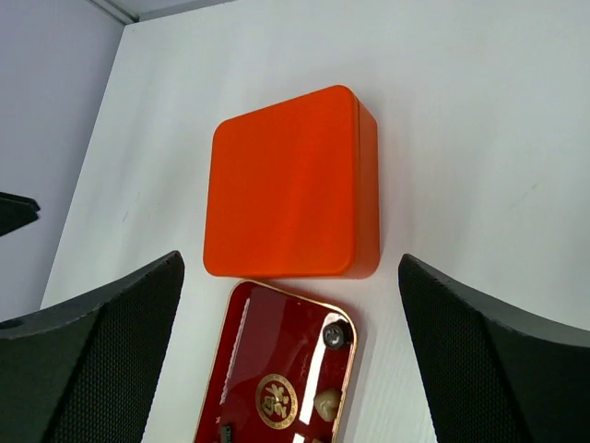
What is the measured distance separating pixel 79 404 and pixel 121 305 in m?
0.026

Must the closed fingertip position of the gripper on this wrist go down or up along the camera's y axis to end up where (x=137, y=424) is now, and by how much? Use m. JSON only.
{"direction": "down", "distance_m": 0.045}

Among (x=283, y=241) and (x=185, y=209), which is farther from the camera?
(x=185, y=209)

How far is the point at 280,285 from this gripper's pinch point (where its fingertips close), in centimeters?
27.0

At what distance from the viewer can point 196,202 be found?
20.43 inches

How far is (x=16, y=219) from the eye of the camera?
0.854 ft

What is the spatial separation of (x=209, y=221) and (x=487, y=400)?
0.353 metres

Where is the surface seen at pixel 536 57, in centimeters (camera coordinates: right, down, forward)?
(21.5, -14.7, 32.1)

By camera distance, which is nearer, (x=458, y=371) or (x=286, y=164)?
(x=458, y=371)

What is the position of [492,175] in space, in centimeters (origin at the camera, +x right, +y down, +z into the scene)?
(17.5, -4.0, 31.9)

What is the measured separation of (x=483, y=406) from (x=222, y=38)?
60.6 cm

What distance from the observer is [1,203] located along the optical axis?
252mm

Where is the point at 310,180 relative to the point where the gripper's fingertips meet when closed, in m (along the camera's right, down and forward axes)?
(0.016, -0.056, 0.193)

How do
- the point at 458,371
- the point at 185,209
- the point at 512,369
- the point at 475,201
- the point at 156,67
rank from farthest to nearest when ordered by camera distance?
the point at 156,67 > the point at 185,209 > the point at 475,201 > the point at 458,371 > the point at 512,369

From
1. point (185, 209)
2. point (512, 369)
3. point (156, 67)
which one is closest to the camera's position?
point (512, 369)

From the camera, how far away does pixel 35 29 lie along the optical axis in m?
0.645

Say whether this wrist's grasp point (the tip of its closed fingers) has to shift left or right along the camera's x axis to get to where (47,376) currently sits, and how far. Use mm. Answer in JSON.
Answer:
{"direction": "left", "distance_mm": 46}

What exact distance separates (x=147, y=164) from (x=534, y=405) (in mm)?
624

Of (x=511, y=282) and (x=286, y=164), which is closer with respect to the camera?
(x=511, y=282)

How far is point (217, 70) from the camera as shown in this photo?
21.86 inches

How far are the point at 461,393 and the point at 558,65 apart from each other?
0.335 m

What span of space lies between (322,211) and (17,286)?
27.05 inches

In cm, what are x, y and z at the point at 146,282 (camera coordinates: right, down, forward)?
(-4.8, 2.0, 11.4)

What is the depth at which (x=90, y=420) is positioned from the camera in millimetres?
85

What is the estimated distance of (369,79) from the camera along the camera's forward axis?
40.7 cm

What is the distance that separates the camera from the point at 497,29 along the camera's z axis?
1.127 ft

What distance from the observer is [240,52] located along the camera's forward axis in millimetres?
535
